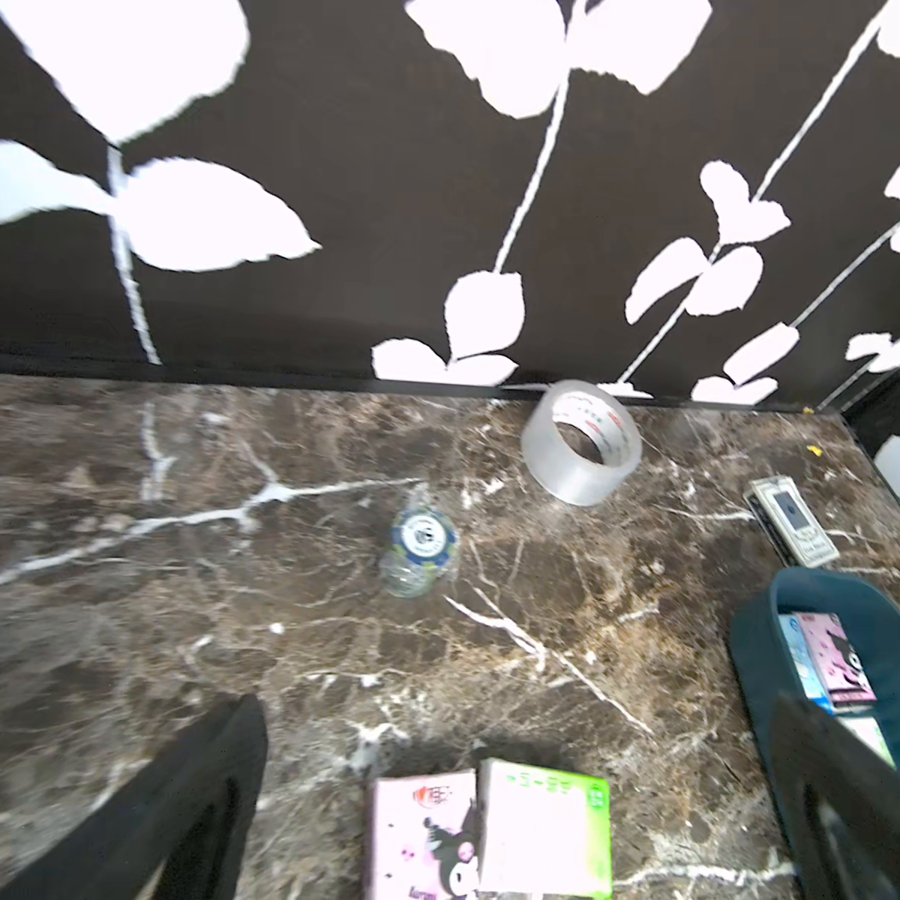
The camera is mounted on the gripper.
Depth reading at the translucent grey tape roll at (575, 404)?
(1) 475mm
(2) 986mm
(1)
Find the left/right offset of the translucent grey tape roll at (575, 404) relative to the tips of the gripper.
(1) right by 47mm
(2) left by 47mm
(1)
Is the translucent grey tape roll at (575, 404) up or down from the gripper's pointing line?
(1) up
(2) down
(2)
